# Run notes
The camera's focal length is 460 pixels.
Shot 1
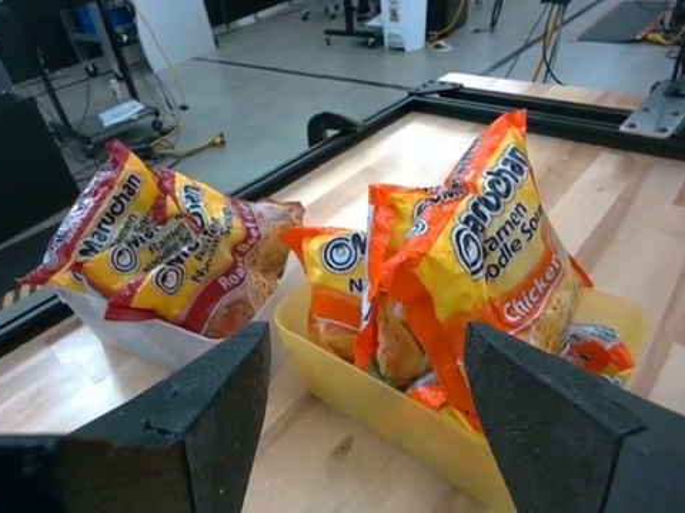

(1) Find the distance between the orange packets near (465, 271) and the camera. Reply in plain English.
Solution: The orange packets near (465, 271) sit 181 millimetres from the camera.
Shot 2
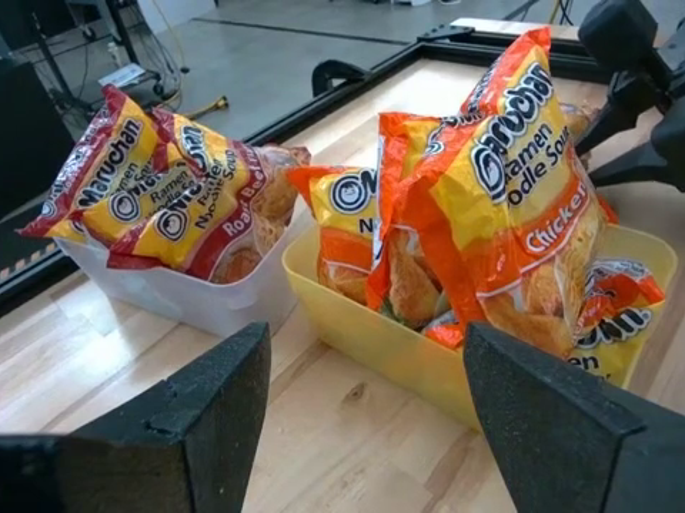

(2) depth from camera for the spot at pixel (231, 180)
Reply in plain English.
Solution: The distance between the lens and the spot at pixel (231, 180) is 287 millimetres.
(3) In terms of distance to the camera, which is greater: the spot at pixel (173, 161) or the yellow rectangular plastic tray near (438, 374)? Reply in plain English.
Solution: Of the spot at pixel (173, 161) and the yellow rectangular plastic tray near (438, 374), the one farther from the camera is the spot at pixel (173, 161).
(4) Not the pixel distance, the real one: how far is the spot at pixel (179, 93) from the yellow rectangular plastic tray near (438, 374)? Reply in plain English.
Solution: The estimated distance from the yellow rectangular plastic tray near (438, 374) to the spot at pixel (179, 93) is 3196 millimetres.
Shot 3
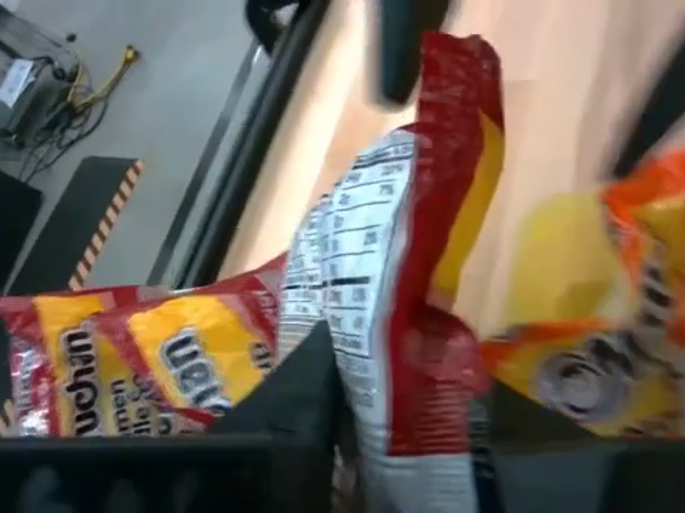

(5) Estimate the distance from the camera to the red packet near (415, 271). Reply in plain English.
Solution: From the lens, the red packet near (415, 271) is about 72 millimetres away.
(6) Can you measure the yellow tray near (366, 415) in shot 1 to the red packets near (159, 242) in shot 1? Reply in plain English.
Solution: The distance separating the yellow tray near (366, 415) in shot 1 and the red packets near (159, 242) in shot 1 is roughly 195 millimetres.
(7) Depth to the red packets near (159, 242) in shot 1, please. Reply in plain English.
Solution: Relative to the camera, the red packets near (159, 242) in shot 1 sits at a depth of 340 millimetres.
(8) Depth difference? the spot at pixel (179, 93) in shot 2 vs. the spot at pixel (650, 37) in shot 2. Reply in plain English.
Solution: The front-to-back separation from the spot at pixel (650, 37) in shot 2 back to the spot at pixel (179, 93) in shot 2 is 2696 millimetres.
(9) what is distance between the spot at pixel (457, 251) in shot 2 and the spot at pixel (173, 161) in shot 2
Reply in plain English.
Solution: Straight-line distance, the spot at pixel (457, 251) in shot 2 to the spot at pixel (173, 161) in shot 2: 249 millimetres.
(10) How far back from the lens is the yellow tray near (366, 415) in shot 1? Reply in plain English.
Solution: The camera sees the yellow tray near (366, 415) in shot 1 at a depth of 275 millimetres.
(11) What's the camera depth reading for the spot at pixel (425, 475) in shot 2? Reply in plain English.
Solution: The spot at pixel (425, 475) in shot 2 lies at roughly 234 millimetres from the camera.
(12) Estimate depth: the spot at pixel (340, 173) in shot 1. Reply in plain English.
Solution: The camera is separated from the spot at pixel (340, 173) in shot 1 by 567 millimetres.
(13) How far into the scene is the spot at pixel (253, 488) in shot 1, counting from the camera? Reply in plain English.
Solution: The spot at pixel (253, 488) in shot 1 lies at roughly 265 millimetres from the camera.
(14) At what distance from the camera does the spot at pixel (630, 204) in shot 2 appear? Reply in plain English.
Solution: Seen from the camera, the spot at pixel (630, 204) in shot 2 lies at a depth of 370 millimetres.
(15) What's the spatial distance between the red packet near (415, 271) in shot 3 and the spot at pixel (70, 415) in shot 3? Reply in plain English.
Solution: The real-world distance between the red packet near (415, 271) in shot 3 and the spot at pixel (70, 415) in shot 3 is approximately 182 millimetres.
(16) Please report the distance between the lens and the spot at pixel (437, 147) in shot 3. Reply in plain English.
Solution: From where the picture was taken, the spot at pixel (437, 147) in shot 3 is about 74 millimetres away.
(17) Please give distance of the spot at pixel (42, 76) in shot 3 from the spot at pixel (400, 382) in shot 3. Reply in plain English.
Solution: Taking depth into account, the spot at pixel (42, 76) in shot 3 and the spot at pixel (400, 382) in shot 3 are 3270 millimetres apart.
